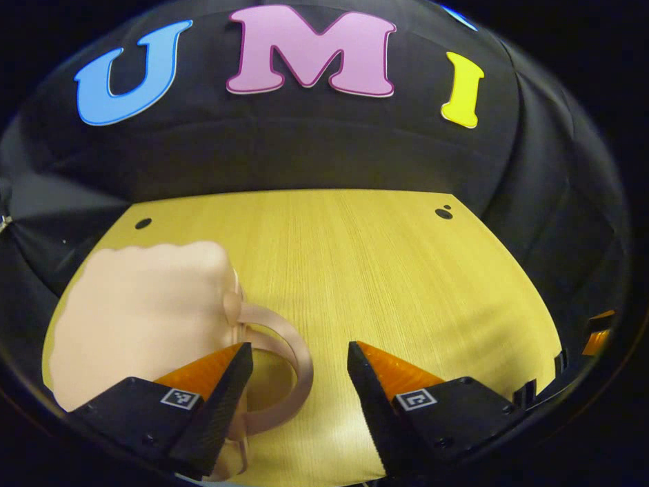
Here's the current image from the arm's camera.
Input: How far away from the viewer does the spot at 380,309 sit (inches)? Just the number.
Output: 13
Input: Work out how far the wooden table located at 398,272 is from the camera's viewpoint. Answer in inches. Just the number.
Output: 16
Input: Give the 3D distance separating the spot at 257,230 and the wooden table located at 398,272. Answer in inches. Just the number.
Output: 12
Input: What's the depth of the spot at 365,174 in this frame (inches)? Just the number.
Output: 23
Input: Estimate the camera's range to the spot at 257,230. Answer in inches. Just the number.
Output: 19
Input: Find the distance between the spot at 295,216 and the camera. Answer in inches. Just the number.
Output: 21
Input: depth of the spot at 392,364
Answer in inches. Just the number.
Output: 4
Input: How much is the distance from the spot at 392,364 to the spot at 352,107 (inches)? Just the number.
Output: 21
